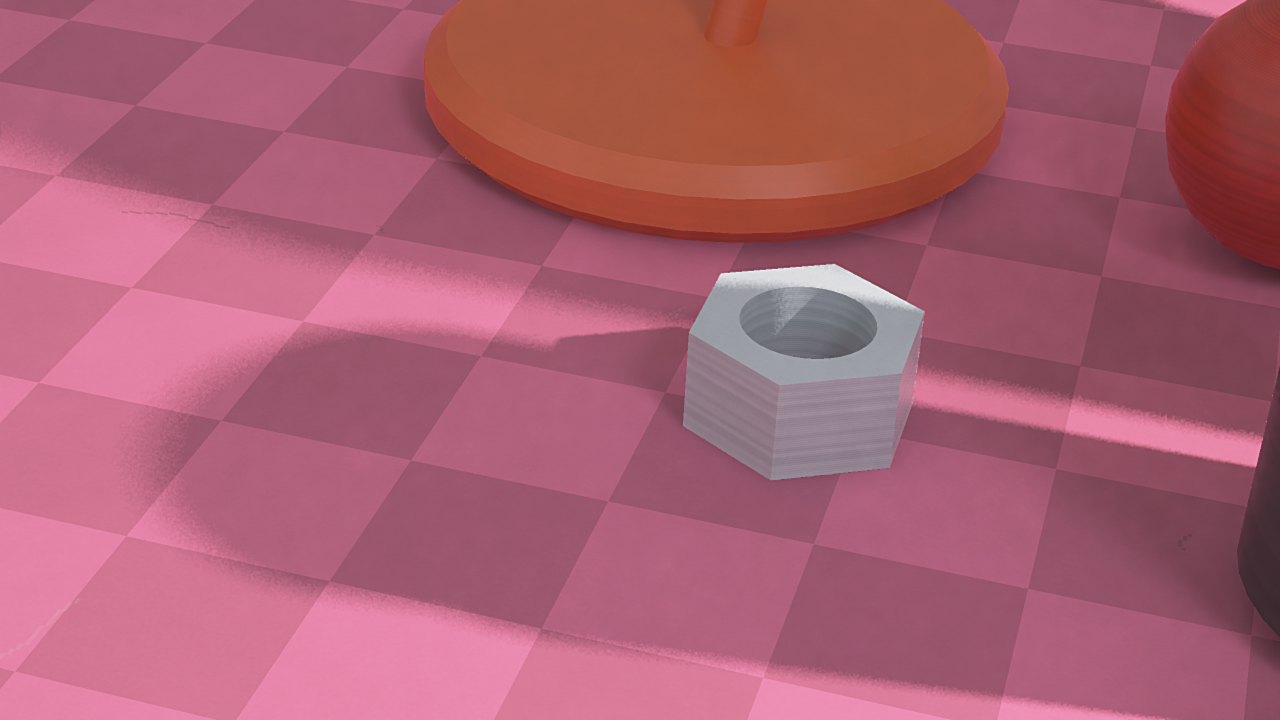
<question>Along the viewing direction, how far away is the nut at (796, 395) in centimeters? Tell me briefly.</question>
<answer>Around 38.4 centimeters.</answer>
<question>The spot at (680, 54) — depth in centimeters? Answer in a sentence.</question>
<answer>The depth is 50.0 centimeters.</answer>
<question>So which is further, the spot at (811, 305) or the spot at (106, 671)? Tell me briefly.</question>
<answer>Looks like the spot at (811, 305).</answer>
<question>Tell me: the spot at (118, 561) or the spot at (695, 215), which is nearer the camera? Answer in a sentence.</question>
<answer>That's the spot at (118, 561).</answer>
<question>From the camera, how far is the spot at (1155, 123) in centimeters? Tell me briefly.</question>
<answer>52.2 centimeters or so.</answer>
<question>Distance of the spot at (773, 236) from the lens in centimeters? Tell me briefly.</question>
<answer>Approximately 46.2 centimeters.</answer>
